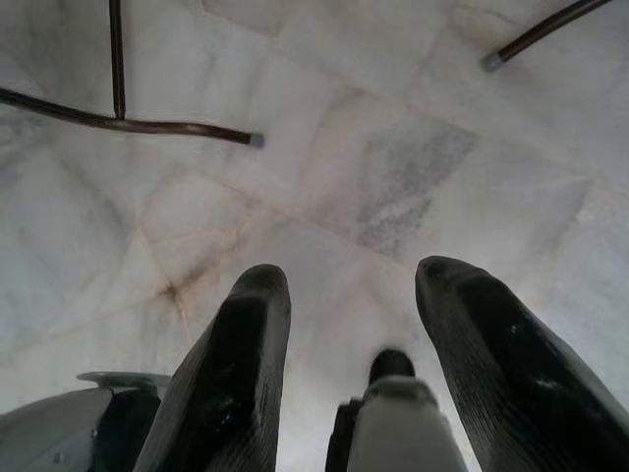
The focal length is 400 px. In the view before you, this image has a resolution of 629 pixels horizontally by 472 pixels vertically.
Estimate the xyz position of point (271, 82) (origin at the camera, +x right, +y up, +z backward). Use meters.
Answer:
(-0.083, 0.286, -0.746)

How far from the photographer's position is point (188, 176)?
0.75 meters

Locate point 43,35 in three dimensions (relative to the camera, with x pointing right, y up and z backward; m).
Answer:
(-0.618, 0.450, -0.895)

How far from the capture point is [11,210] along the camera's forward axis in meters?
0.86

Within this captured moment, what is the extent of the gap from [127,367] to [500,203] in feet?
2.33

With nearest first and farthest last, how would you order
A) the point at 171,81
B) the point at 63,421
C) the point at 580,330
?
the point at 63,421 < the point at 580,330 < the point at 171,81

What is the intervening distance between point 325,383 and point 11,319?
675mm

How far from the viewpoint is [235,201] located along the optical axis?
0.72 metres

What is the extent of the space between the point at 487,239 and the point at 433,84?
0.28 metres

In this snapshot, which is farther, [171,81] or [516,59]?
[171,81]

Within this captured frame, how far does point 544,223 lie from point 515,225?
0.142 ft

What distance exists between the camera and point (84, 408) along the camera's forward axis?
0.33 metres

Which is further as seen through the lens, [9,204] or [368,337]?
[9,204]

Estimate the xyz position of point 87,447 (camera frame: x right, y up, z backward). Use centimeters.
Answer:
(-17.2, -16.1, -29.8)

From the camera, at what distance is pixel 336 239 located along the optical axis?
675 millimetres

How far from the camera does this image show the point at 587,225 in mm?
604

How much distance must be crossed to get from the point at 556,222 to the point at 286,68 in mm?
536

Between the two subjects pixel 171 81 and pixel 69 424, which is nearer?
pixel 69 424

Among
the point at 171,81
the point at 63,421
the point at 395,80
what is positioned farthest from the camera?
the point at 171,81

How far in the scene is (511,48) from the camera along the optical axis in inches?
24.26

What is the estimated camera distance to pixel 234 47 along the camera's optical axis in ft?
2.59

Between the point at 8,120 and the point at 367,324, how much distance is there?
35.81 inches

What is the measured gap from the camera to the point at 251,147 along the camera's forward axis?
73.1 cm
